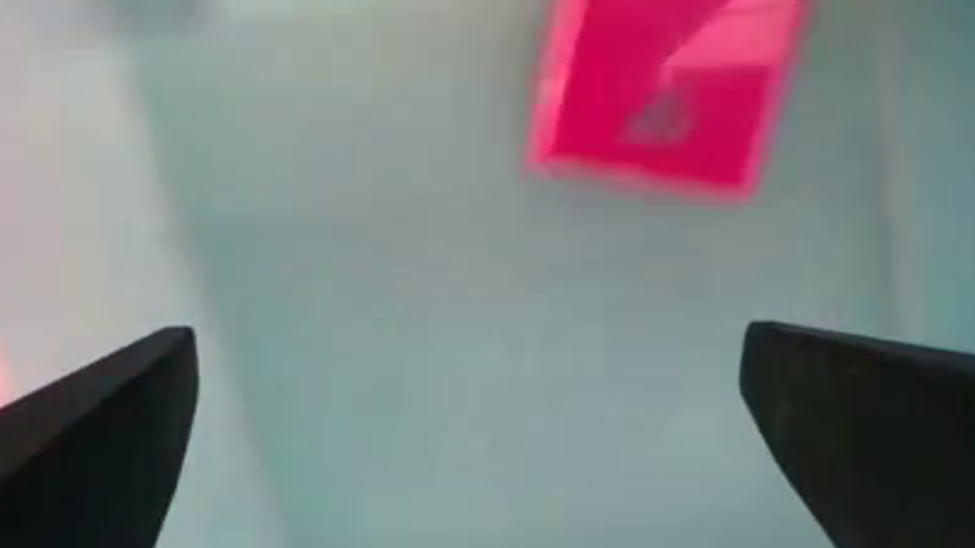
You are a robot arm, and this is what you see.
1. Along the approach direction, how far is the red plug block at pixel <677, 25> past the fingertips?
5.2 cm
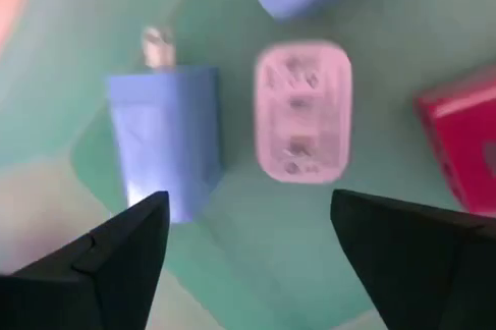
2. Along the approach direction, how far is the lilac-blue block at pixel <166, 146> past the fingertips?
1.4 cm
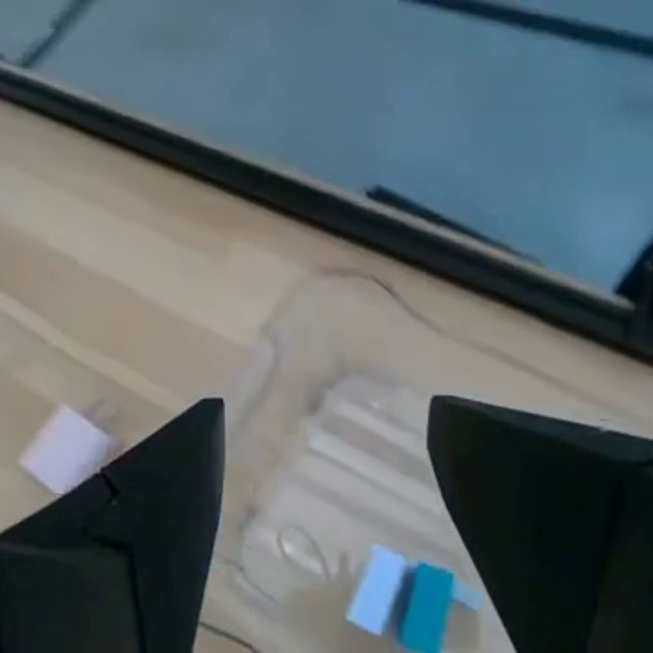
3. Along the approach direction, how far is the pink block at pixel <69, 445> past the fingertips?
20.4 cm
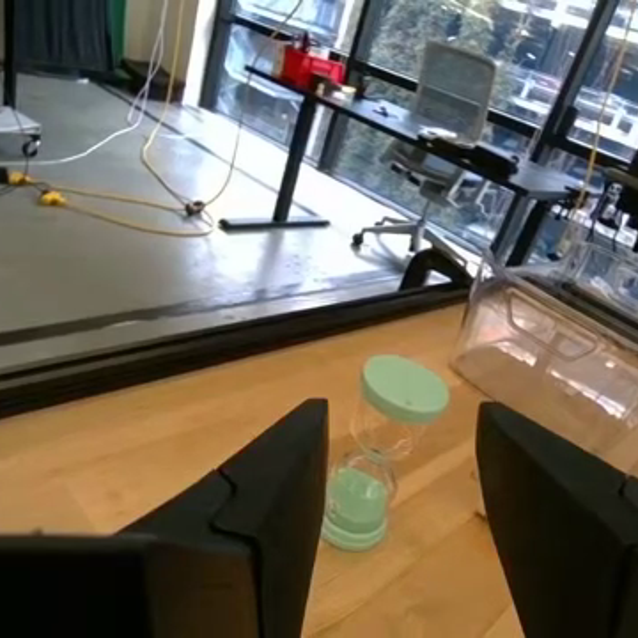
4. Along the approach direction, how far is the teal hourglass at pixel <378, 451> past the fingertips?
15.1 cm
